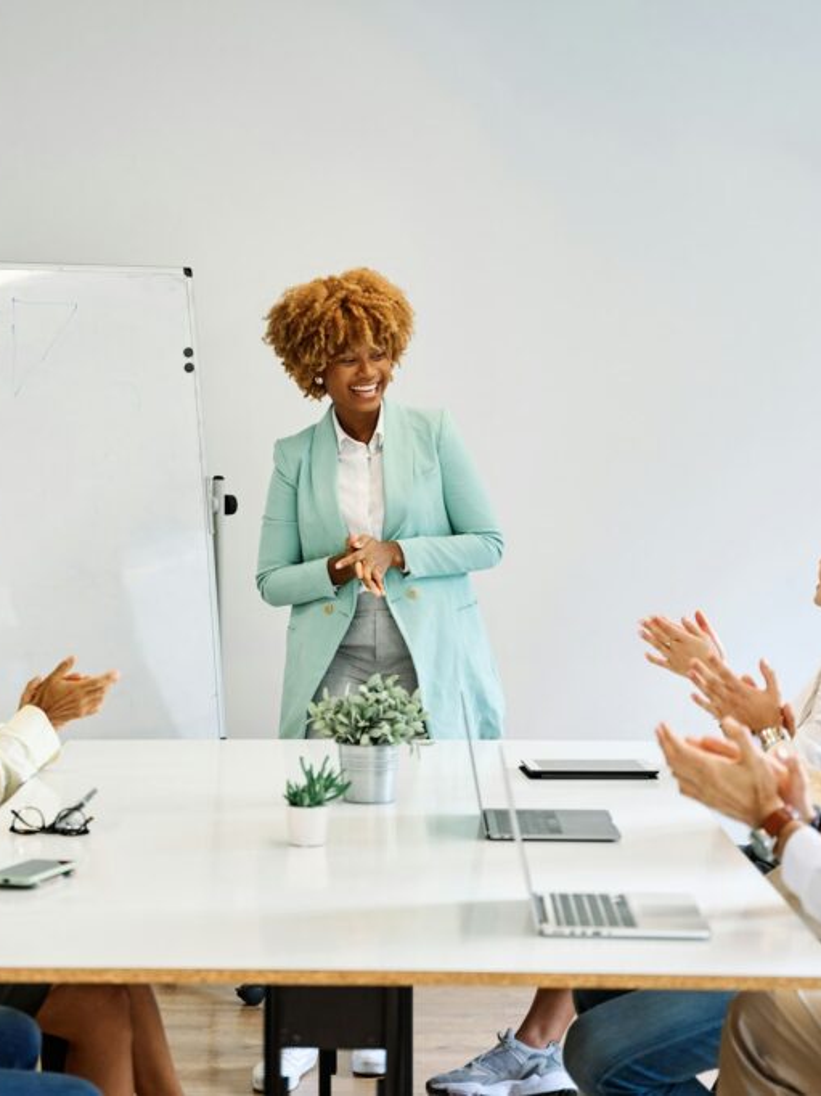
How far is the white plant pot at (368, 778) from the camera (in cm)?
262.9
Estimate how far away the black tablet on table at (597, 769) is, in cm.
287.3
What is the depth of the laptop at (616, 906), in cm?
197.0
